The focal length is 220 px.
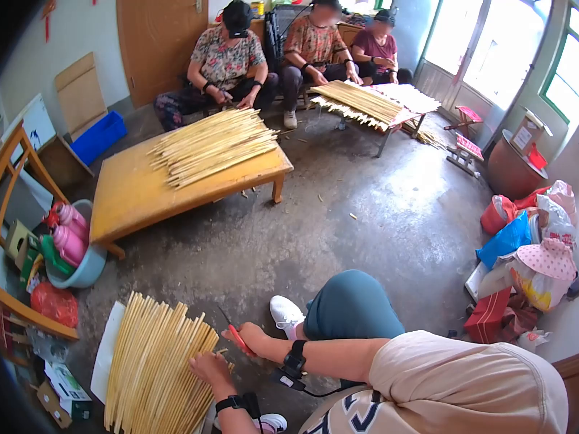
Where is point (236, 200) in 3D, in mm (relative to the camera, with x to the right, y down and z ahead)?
(-261, -79, 1077)

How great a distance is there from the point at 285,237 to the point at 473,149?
1.677 meters

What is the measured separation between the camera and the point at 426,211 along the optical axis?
1115 mm

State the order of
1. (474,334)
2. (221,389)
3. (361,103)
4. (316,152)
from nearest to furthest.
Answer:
(221,389)
(474,334)
(361,103)
(316,152)

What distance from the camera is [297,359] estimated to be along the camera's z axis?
1.111 ft

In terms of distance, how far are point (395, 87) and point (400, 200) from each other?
3.484 ft

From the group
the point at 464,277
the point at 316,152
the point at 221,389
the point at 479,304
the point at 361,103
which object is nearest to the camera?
the point at 221,389

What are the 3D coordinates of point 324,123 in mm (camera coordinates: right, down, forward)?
(250, -691, 1526)

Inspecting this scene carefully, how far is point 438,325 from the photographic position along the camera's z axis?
737 mm

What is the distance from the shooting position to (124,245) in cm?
87.4

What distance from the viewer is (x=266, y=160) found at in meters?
0.888

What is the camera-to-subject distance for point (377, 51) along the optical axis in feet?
4.592

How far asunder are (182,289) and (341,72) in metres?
1.771

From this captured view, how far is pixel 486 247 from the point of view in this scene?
870 mm

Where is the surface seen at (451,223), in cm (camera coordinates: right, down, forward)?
(95.3, 4.1, 106.7)

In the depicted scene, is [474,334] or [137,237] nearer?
[474,334]

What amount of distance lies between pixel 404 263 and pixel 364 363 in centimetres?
74.5

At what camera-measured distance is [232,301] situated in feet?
2.656

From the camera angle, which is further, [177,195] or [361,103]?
[361,103]

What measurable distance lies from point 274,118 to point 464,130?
1.985 metres

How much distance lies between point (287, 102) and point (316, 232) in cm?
88.3

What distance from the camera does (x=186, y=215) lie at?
39.57 inches

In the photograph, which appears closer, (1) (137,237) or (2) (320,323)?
(2) (320,323)
